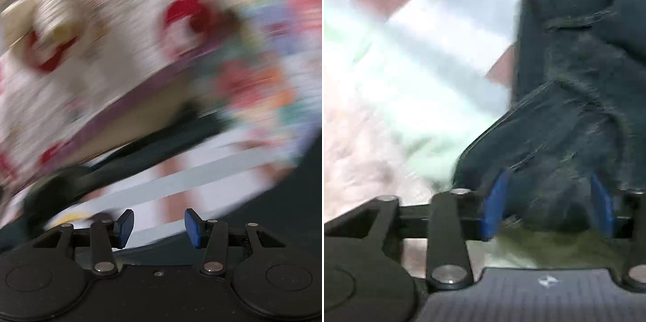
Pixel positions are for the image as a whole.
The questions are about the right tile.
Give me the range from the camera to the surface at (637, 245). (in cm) 7.0 cm
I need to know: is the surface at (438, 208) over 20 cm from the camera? No
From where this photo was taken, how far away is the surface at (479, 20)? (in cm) 34.0 cm
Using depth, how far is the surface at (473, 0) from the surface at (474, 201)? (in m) 0.314 m
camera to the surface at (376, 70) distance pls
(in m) 0.301 m
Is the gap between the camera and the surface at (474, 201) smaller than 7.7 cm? No
